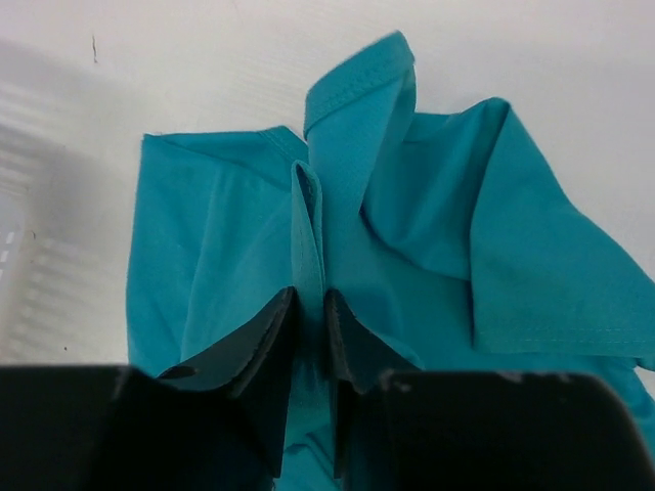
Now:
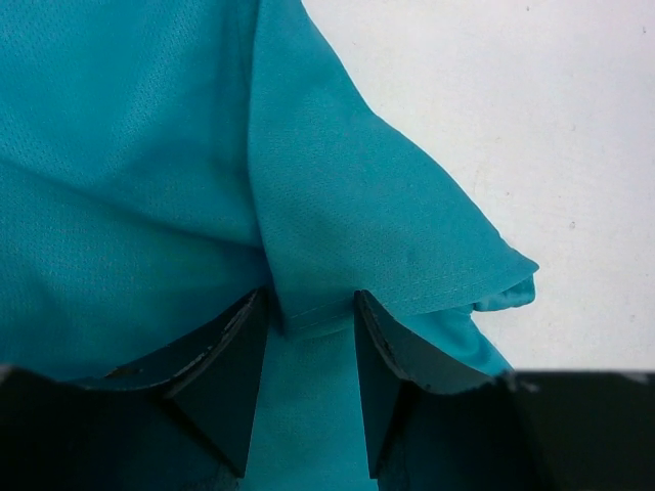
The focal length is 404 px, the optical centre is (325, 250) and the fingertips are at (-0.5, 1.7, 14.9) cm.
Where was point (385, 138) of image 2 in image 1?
[573, 221]
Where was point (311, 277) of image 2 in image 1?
[500, 308]
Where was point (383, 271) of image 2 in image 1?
[554, 315]
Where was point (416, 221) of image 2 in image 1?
[588, 282]
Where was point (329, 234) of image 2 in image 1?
[516, 283]
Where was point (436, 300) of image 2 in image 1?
[598, 346]
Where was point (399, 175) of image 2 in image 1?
[579, 248]
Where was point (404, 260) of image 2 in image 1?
[573, 310]
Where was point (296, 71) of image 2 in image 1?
[512, 177]
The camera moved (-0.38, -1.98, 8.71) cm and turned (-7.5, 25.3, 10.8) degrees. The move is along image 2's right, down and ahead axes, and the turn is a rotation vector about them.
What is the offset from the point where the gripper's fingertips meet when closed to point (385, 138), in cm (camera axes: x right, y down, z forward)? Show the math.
In image 1: (573, 221)
Lens distortion: small, but the shift is too small to rely on once the turn is undone
Depth by eye ≈ 15.5 cm
Right of the camera = (x - centre x) · depth / focal length = (385 - 325) · 15.5 / 404 = 2.3 cm
Down from the camera = (y - centre y) · depth / focal length = (138 - 250) · 15.5 / 404 = -4.3 cm
From the fingertips = (right, down, depth) - fingertips = (2.3, -4.3, 15.5) - (-0.5, 1.7, 14.9) = (2.8, -6.0, 0.6) cm
Would closing now pinch that exact spot? no
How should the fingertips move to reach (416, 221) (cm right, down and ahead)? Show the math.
In image 1: (588, 282)
Lens distortion: small, but the shift is too small to rely on once the turn is undone
Depth by eye ≈ 15.4 cm
Right of the camera = (x - centre x) · depth / focal length = (416 - 325) · 15.4 / 404 = 3.5 cm
Down from the camera = (y - centre y) · depth / focal length = (221 - 250) · 15.4 / 404 = -1.1 cm
From the fingertips = (right, down, depth) - fingertips = (3.5, -1.1, 15.4) - (-0.5, 1.7, 14.9) = (4.0, -2.8, 0.5) cm
Would closing now pinch that exact spot? no
